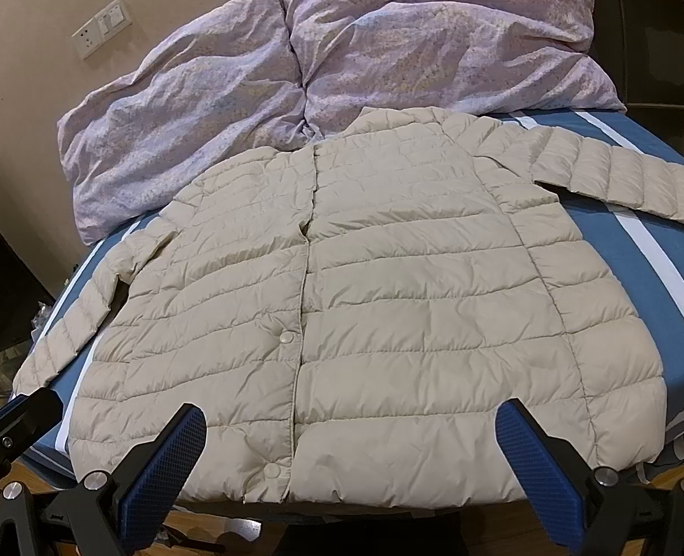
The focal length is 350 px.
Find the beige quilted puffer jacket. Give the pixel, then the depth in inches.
370,311, 10 in

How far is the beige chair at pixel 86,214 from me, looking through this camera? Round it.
No beige chair in view, so I can't say.

